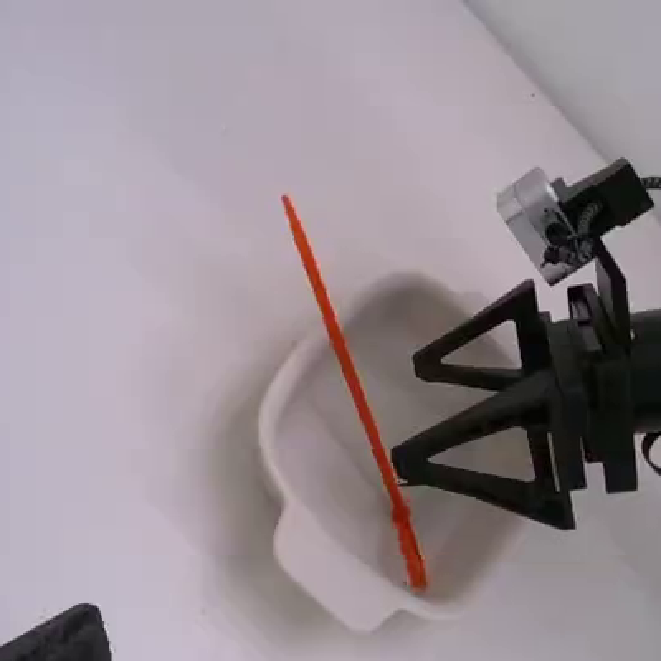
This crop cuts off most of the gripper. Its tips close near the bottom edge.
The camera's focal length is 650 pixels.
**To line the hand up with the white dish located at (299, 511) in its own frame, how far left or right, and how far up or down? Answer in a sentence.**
In the gripper frame, pointing the fingers straight at the white dish located at (299, 511) calls for a shift of 4.9 cm left and 8.2 cm down.

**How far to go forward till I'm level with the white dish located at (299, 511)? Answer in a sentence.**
The forward distance from the fingertips along the tool axis to the white dish located at (299, 511) is 14.5 cm.

